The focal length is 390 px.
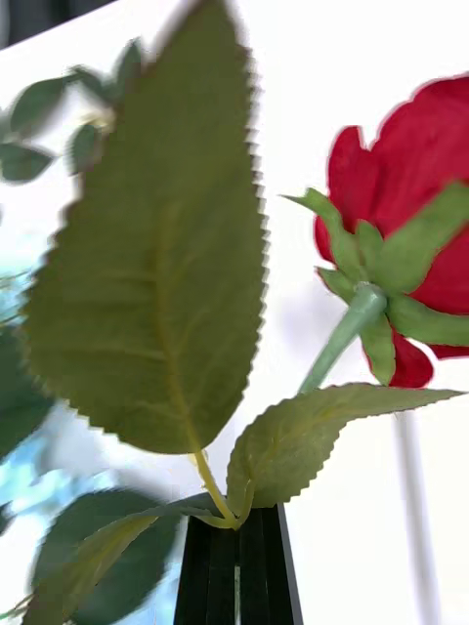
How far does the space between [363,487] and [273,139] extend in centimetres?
26.3

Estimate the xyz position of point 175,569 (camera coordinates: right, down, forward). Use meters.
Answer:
(-0.044, 0.208, 0.309)

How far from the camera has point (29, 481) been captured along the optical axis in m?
0.304

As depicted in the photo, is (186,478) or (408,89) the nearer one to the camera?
(408,89)

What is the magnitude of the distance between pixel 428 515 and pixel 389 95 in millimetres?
292

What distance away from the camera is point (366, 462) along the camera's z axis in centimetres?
27.5

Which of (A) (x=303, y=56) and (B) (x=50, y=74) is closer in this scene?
(A) (x=303, y=56)

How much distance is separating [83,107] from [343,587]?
1.420 ft

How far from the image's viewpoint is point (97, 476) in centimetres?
33.3

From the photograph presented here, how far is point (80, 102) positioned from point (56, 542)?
352 millimetres

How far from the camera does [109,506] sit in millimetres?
294

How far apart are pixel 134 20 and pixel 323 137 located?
184mm

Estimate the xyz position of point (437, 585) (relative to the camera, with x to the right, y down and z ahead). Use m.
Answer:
(0.145, 0.190, 0.266)

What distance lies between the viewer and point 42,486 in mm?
310

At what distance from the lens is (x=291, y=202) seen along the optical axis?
28.0 centimetres

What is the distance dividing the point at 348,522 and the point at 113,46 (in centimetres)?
41.6

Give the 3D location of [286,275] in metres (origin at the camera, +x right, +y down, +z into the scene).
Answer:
(0.042, -0.028, 0.284)

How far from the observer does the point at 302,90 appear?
275 millimetres

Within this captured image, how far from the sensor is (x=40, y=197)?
1.100ft

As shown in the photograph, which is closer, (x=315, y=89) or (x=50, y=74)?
(x=315, y=89)

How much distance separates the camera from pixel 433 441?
0.860ft
